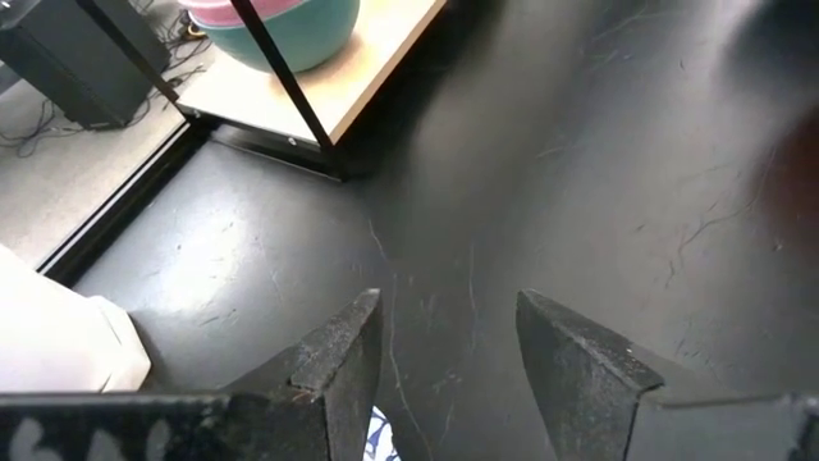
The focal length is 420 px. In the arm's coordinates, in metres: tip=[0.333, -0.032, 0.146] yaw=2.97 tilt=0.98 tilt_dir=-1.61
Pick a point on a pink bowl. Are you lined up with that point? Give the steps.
Pink bowl: at (225, 19)
Going straight down, the gripper lands at: (484, 423)
Offset right in the image ≈ -0.153 m
Offset up in the image ≈ 0.250 m
Image right, in the arm's axes = (cos(yaw), sin(yaw)) = (cos(2.97), sin(2.97)) = (-0.985, 0.171)
Image up, in the arm's axes = (-sin(yaw), cos(yaw)) = (-0.171, -0.985)
Move = offset right × image right + offset up × image up = -0.153 × (-0.985, 0.171) + 0.250 × (-0.171, -0.985) = (0.108, -0.272) m
New position = tip + move = (0.333, -0.032) + (0.108, -0.272) = (0.441, -0.304) m
Distance to move = √(0.108² + (-0.272)²) = 0.293 m
Lined up (within 0.02 m)? 0.293 ≥ 0.02, so no
